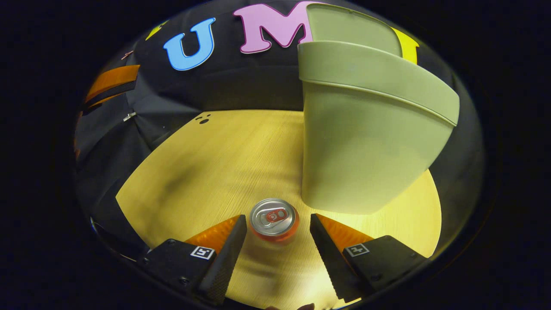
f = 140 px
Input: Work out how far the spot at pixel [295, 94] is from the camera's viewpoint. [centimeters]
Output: Depth: 50.3 centimeters.
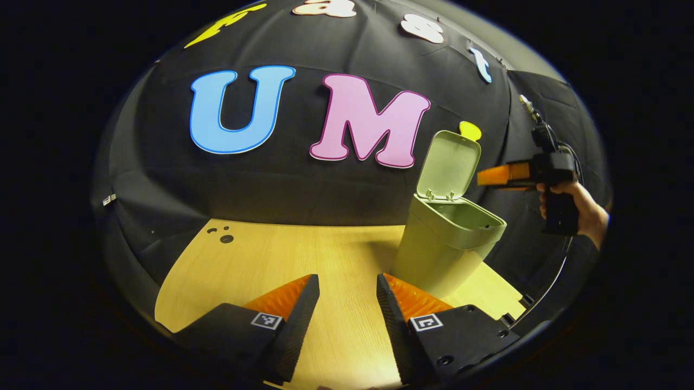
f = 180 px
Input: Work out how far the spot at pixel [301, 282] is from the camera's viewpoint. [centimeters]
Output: Depth: 12.4 centimeters.
